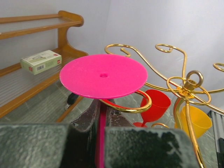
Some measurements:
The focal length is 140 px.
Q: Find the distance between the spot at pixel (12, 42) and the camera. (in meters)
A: 0.418 meters.
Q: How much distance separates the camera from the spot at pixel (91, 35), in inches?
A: 29.5 inches or so.
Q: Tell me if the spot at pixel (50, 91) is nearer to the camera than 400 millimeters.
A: no
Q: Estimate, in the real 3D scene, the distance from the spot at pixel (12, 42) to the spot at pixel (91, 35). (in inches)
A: Best guess: 16.2 inches.
